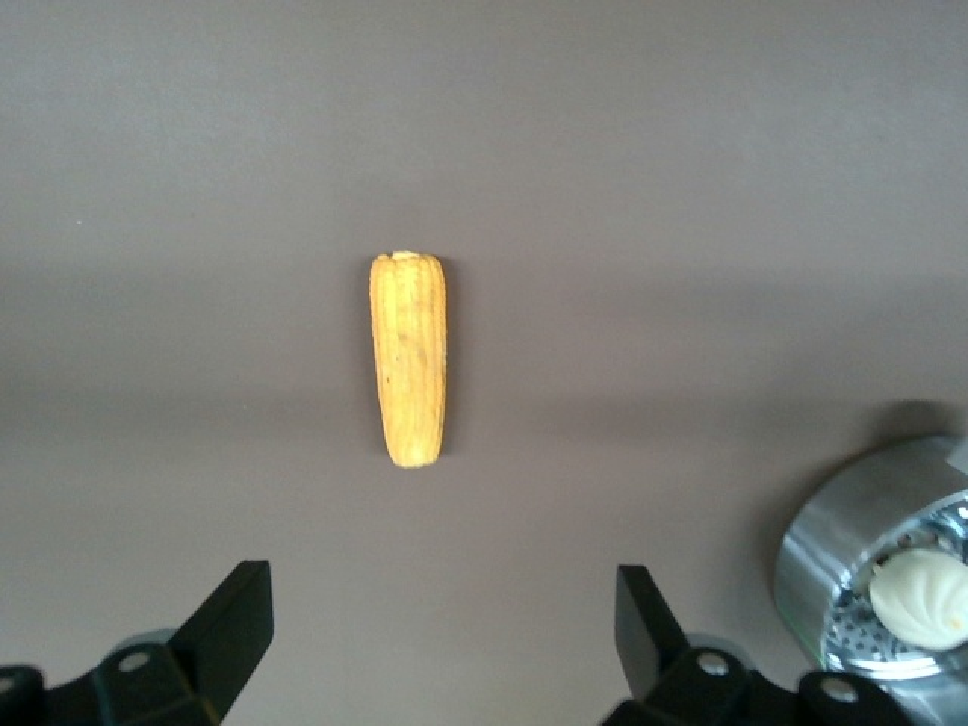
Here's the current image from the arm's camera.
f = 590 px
**Question:** Would you say the corn is wider than 5 inches? Return a boolean.
**Answer:** False

**Question:** What length does the corn have? Give it in inches. A rough figure will do.
**Answer:** About 6 inches.

**Question:** Could you estimate how far the corn is from the camera? Give it in inches. A rough figure will do.
**Answer:** About 16 inches.

